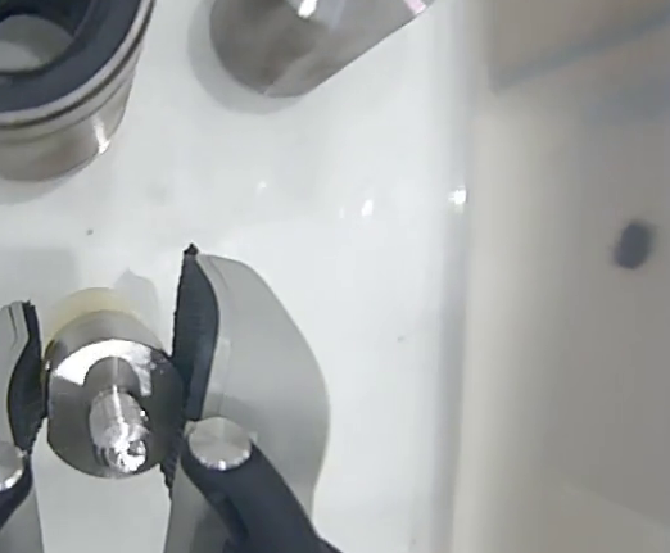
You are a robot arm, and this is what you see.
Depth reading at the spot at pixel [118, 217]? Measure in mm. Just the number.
159
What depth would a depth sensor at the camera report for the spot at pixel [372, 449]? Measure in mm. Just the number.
191
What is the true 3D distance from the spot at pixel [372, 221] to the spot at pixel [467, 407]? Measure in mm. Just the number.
62
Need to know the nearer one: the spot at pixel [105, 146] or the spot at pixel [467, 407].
spot at pixel [105, 146]
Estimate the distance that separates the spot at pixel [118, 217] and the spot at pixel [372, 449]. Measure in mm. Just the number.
101
